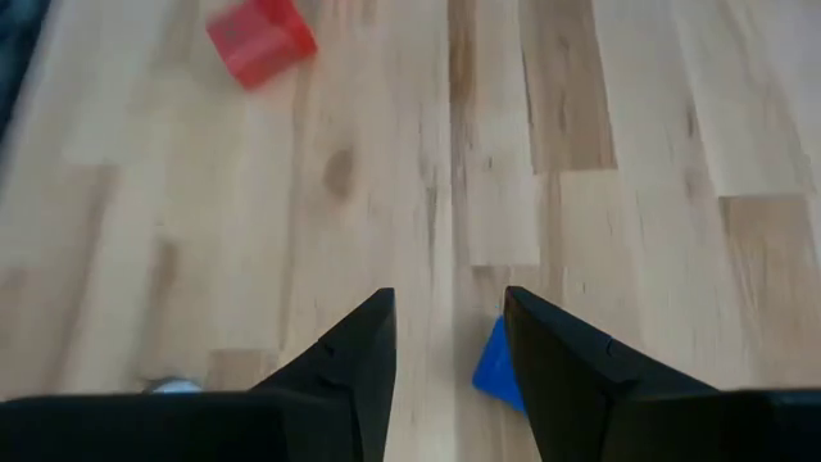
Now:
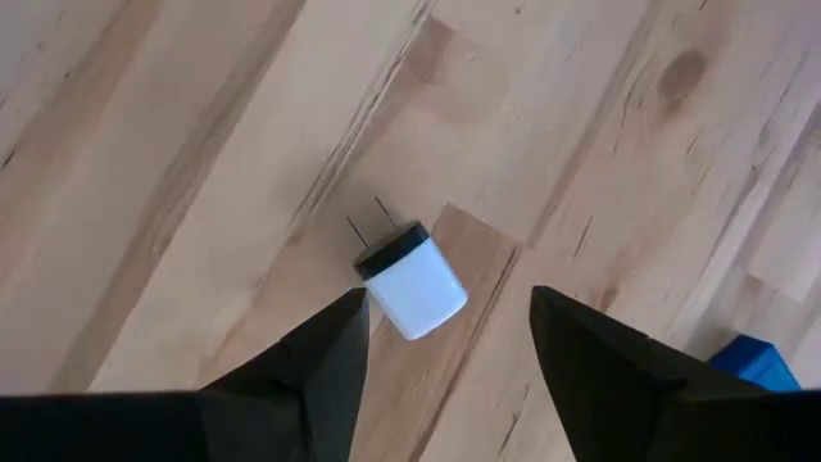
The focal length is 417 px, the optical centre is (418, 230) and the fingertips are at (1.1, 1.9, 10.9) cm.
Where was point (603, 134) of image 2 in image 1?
[303, 232]
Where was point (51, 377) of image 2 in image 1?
out of view
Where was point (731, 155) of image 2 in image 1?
[405, 192]
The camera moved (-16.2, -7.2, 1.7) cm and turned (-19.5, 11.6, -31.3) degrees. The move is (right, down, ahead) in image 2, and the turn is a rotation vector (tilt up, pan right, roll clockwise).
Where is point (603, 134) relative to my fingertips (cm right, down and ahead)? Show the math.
Same point in image 1: (303, 232)
Lens distortion: small
Corrected for the turn = (303, 232) rotated by (19.5, -11.6, 31.3) degrees = (255, -13)
Parallax in x = 255 - 603 = -348 px
Pixels from centre = 255 - 418 = -163 px
Depth = (focal length * move right - pixels from centre * move ahead) / parallax = (417 * (-16.2) - (-163) * 1.7) / (-348) = (-6755.4 - (-277.1)) / (-348) = -6478.3 / (-348) = 18.6 cm
Right of the camera = (x - centre x) * depth / focal length = (603 - 418) * 18.6 / 417 = 8.3 cm
Down from the camera = (y - centre y) * depth / focal length = (134 - 230) * 18.6 / 417 = -4.3 cm
From the fingertips = (right, down, depth) - fingertips = (8.3, -4.3, 18.6) - (1.1, 1.9, 10.9) = (7.2, -6.2, 7.7) cm
Would the fingertips close on that exact spot? no
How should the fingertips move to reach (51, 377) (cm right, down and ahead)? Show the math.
Same point in image 1: out of view, so can't triangulate
Estimated depth: about 15.6 cm
Right of the camera: about -13.9 cm
Down from the camera: about 5.6 cm
From the fingertips = (right, down, depth) - fingertips = (-13.9, 5.6, 15.6) - (1.1, 1.9, 10.9) = (-15.0, 3.7, 4.7) cm
Would the fingertips close on that exact spot? no
